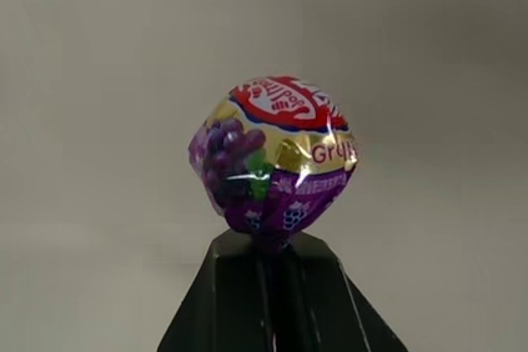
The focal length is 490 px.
(1) Quick check: width of the purple lollipop? Tell me briefly.
Solution: 26 millimeters or so.
(2) How far off is the purple lollipop from whoever took this picture? Answer in a sentence.
Solution: The depth is 75 millimeters.
